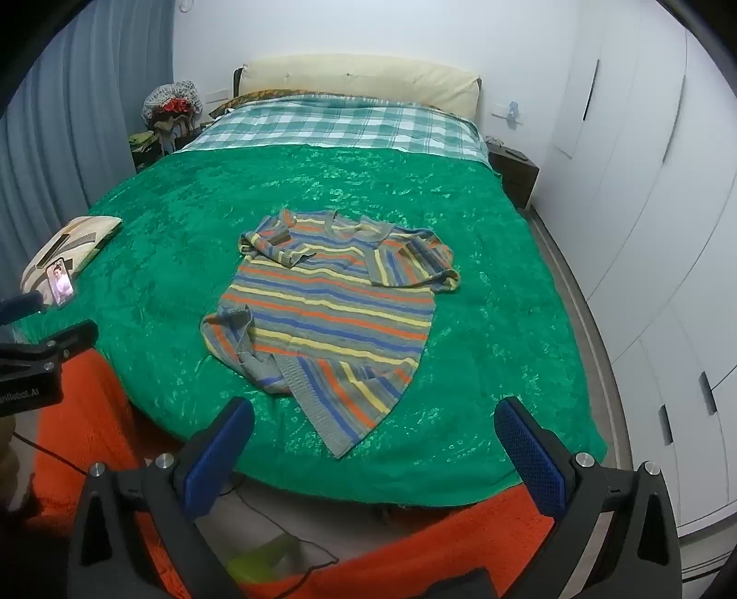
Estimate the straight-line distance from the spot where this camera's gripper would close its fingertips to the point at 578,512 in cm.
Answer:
10.0

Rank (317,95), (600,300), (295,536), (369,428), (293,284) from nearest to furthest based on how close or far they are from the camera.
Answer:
1. (369,428)
2. (293,284)
3. (295,536)
4. (600,300)
5. (317,95)

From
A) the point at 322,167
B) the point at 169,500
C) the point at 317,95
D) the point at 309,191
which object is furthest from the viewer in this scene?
the point at 317,95

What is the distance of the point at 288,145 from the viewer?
110.2cm

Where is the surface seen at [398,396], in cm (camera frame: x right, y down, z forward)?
(3.4, 10.6, 36.2)

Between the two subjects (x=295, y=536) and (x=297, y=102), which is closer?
(x=295, y=536)

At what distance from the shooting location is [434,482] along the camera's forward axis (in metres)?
0.30

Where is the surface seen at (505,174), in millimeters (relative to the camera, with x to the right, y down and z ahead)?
(830, -885, 1480)

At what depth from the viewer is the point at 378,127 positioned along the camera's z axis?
49.32 inches

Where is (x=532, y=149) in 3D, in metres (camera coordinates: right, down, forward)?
(1.176, -1.227, 1.574)

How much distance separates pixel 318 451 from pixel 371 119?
5.179ft

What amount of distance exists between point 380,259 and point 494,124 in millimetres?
1782

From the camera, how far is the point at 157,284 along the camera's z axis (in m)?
0.46

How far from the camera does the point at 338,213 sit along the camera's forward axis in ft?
2.19

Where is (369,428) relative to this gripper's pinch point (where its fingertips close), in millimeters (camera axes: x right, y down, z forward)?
(-5, 101, 202)

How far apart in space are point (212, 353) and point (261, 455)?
16.8cm

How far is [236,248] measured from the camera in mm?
553

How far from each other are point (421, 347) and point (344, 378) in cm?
12.8

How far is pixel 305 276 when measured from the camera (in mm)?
506

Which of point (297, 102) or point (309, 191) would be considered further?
point (297, 102)

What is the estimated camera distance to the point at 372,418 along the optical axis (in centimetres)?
34.0

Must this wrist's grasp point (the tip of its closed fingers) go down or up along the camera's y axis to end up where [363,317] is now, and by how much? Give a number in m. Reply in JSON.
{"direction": "up", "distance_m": 0.035}

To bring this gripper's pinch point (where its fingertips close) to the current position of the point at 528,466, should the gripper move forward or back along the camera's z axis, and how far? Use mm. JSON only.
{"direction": "back", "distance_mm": 50}

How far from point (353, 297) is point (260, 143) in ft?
3.87

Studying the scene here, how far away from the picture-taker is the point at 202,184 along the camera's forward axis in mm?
786

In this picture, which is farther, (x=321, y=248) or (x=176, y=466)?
(x=321, y=248)

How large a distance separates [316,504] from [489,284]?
0.70 metres
